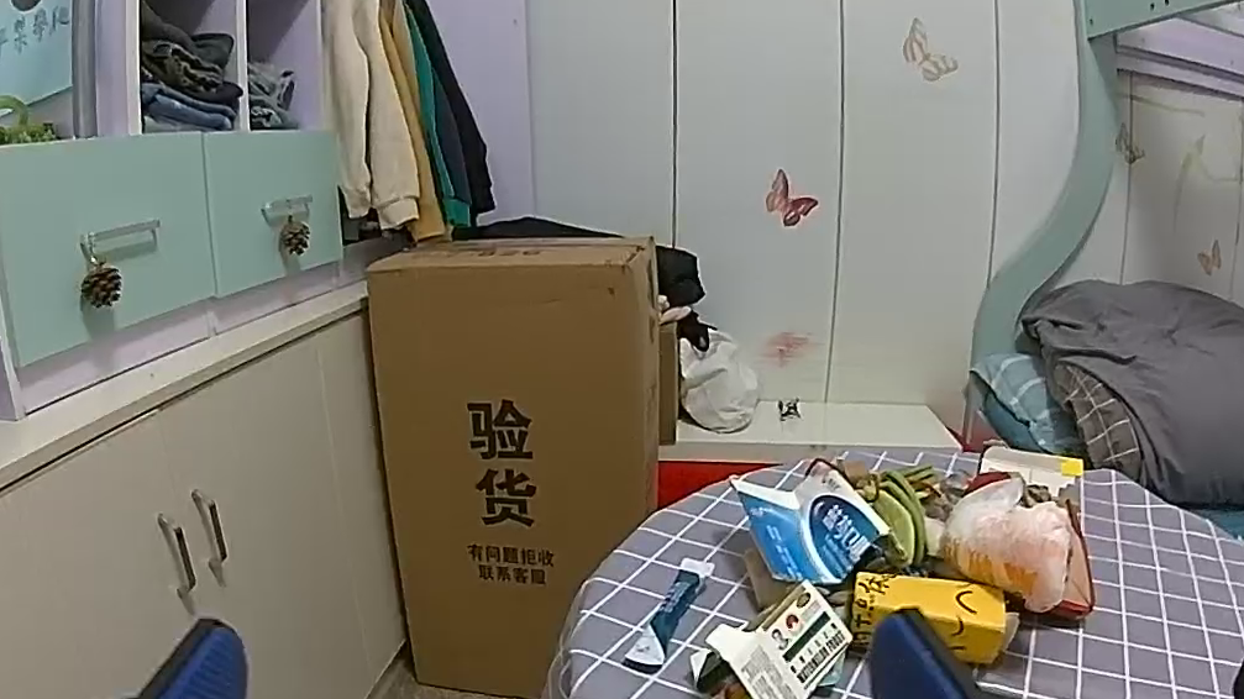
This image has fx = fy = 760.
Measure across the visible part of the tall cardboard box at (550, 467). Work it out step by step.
Actual span ≈ 46.1 cm
Endpoints: (387, 474), (655, 464)
Span in pixels = √((655 − 387)² + (474 − 464)²) = 268 px
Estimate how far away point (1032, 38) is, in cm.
142.2
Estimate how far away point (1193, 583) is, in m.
0.402
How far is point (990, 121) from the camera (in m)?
1.516
